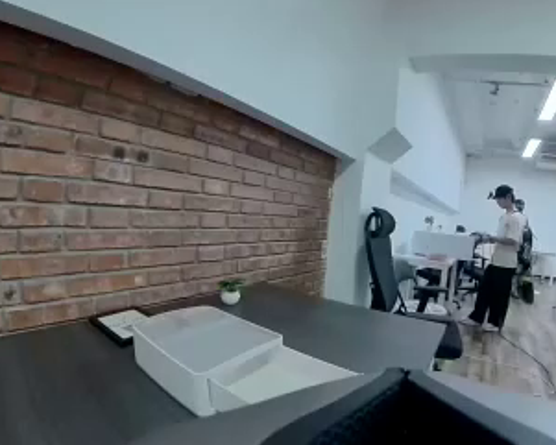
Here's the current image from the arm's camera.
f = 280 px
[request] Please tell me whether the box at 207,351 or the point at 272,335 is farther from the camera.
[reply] point at 272,335
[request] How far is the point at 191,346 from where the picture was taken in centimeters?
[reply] 49.3
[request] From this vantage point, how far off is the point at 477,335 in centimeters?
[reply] 208.3
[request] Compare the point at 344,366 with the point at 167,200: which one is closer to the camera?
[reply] point at 344,366
